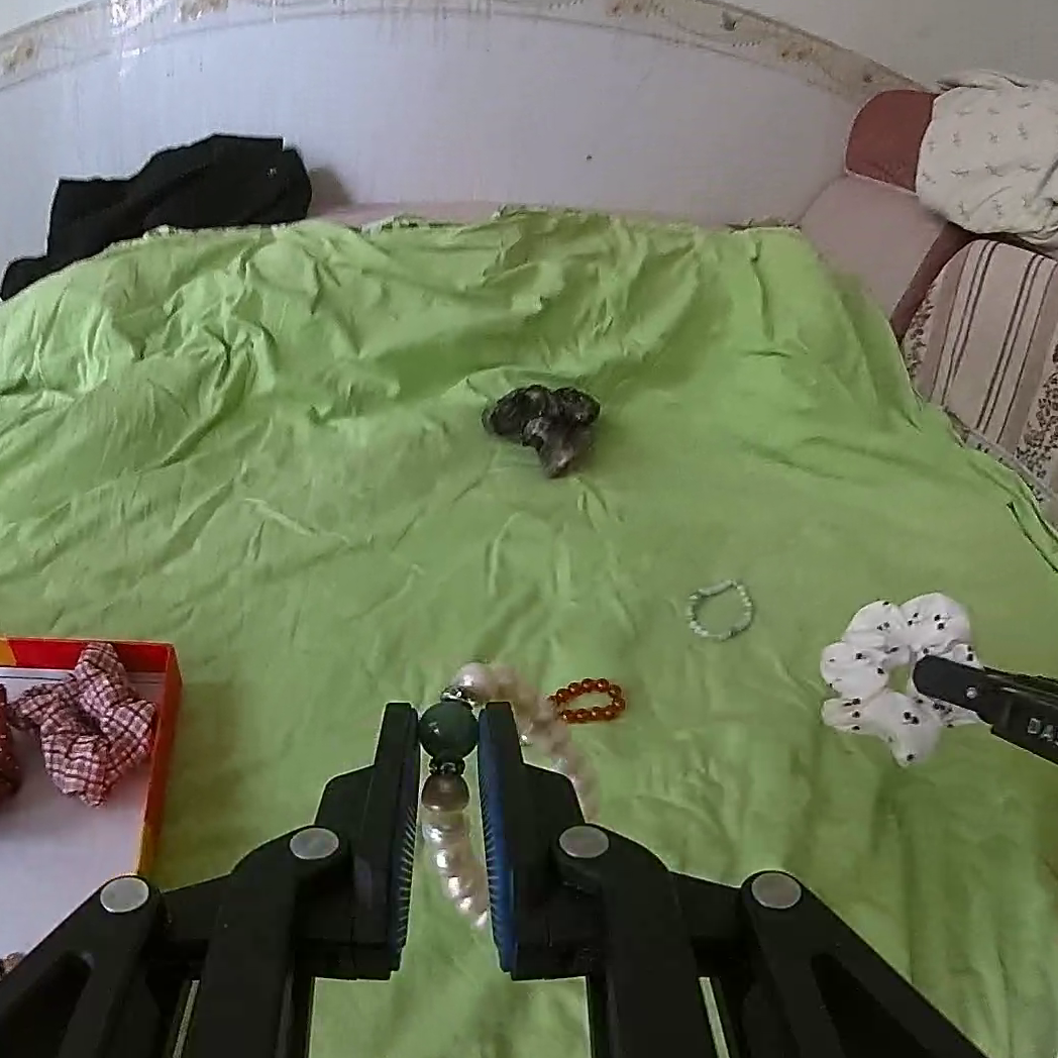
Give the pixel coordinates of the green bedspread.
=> (353, 533)
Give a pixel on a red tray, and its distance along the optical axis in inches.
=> (156, 754), 10.5 in
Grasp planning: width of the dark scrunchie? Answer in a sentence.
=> I'd estimate 3.2 in.
